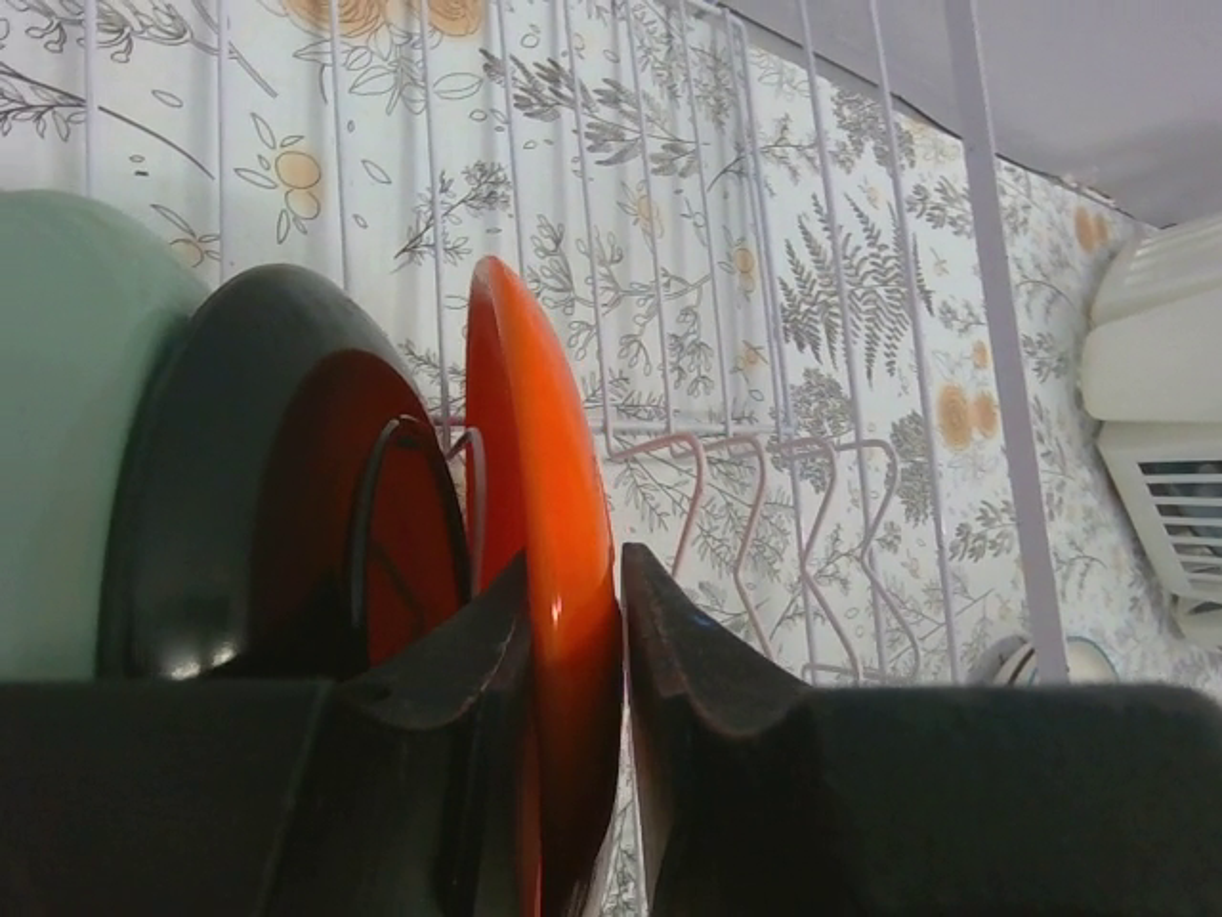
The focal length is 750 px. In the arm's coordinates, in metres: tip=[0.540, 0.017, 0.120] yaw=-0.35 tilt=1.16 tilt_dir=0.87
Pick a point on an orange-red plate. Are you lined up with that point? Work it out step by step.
Orange-red plate: pixel (524, 402)
Where the gripper would land if lowered straight down: (393, 565)
Offset right in the picture ≈ -0.028 m (measured parallel to the ground, though from here the point appears right of the landing spot)
Offset up in the picture ≈ 0.024 m
Picture right, in the arm's axes = (cos(yaw), sin(yaw)) = (cos(-0.35), sin(-0.35)) = (0.939, -0.343)
Picture up, in the arm's axes = (-sin(yaw), cos(yaw)) = (0.343, 0.939)
Move = offset right * picture right + offset up * picture up = -0.028 * (0.939, -0.343) + 0.024 * (0.343, 0.939) = (-0.018, 0.032) m
Target = tip + move = (0.540, 0.017) + (-0.018, 0.032) = (0.522, 0.049) m
Distance to move = sqrt((-0.018)^2 + 0.032^2) = 0.037 m
Lined up (within 0.02 m)? 0.037 >= 0.02, so no
